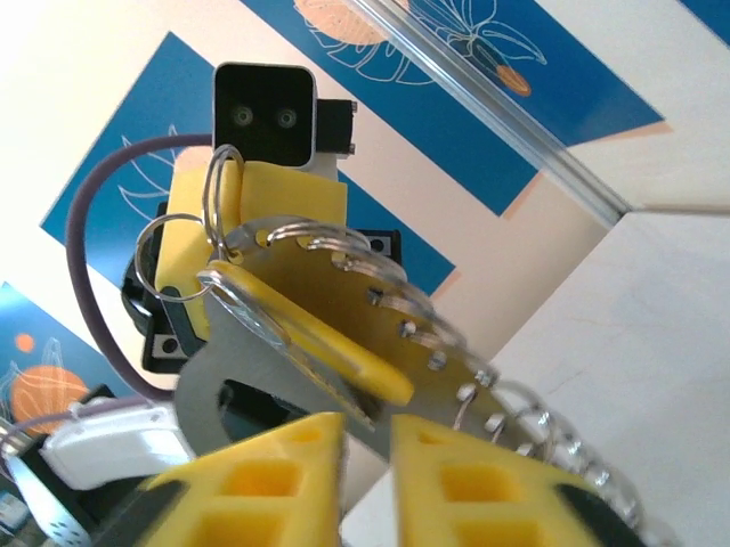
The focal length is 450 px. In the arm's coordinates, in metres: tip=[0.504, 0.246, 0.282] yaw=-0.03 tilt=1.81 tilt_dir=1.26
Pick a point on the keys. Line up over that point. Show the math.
Keys: pixel (331, 341)
Spot straight below the gripper: (369, 433)
Offset right in the image ≈ 0.010 m, ignoring height (the point only appears left of the landing spot because of the viewpoint)
Offset up in the image ≈ -0.002 m
Image right, in the arm's axes = (cos(yaw), sin(yaw)) = (cos(-0.03), sin(-0.03)) = (1.000, -0.030)
Image up, in the arm's axes = (-sin(yaw), cos(yaw)) = (0.030, 1.000)
Move = offset right × image right + offset up × image up = 0.010 × (1.000, -0.030) + (-0.002) × (0.030, 1.000) = (0.010, -0.002) m
New position = tip + move = (0.504, 0.246) + (0.010, -0.002) = (0.514, 0.244) m
Length of the move = √(0.010² + (-0.002)²) = 0.010 m
Lined up already (within 0.02 m)? 0.010 < 0.02, so yes
